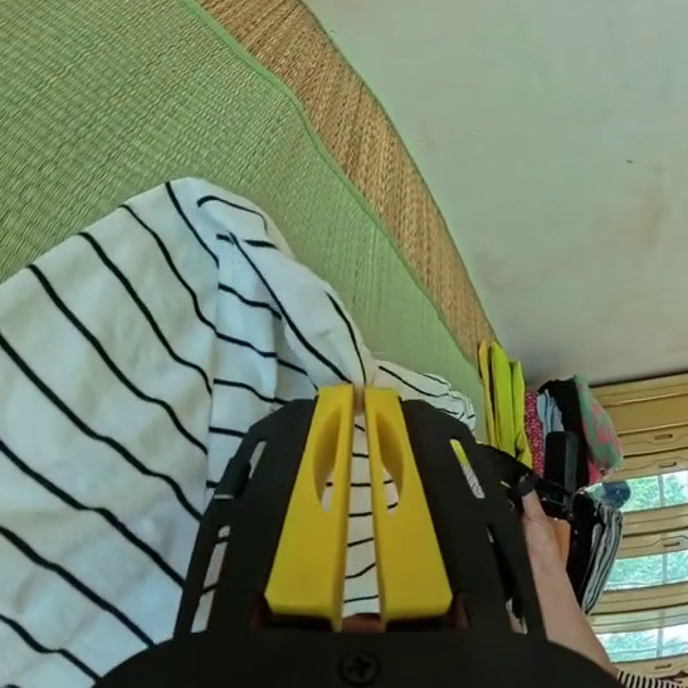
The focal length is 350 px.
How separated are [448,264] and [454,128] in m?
0.277

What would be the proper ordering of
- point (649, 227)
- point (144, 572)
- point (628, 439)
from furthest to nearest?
1. point (628, 439)
2. point (649, 227)
3. point (144, 572)

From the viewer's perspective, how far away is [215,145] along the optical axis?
210 millimetres

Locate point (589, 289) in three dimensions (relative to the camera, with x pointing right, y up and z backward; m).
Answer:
(0.710, 0.184, -0.892)

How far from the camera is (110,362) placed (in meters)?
0.124

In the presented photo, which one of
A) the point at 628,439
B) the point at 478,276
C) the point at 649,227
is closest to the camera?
the point at 649,227

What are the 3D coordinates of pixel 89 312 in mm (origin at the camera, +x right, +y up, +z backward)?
(-100, 16, -121)

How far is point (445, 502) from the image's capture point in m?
0.076

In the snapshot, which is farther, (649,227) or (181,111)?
(649,227)

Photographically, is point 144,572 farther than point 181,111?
No

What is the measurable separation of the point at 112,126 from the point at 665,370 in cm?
205.7

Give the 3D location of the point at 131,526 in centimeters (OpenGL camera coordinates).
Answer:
(-8.2, -6.5, -10.8)

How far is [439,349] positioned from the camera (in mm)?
562

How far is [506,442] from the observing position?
78.8cm

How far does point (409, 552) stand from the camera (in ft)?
0.211

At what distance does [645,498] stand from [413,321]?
163.7 centimetres

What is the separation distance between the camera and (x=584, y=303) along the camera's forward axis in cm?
95.2

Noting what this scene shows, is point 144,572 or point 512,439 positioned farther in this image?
point 512,439

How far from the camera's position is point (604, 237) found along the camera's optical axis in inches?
27.36

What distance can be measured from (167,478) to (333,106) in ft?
1.426

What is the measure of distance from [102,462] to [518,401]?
3.110ft

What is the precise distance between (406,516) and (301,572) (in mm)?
27

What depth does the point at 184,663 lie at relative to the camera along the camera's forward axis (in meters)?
0.039
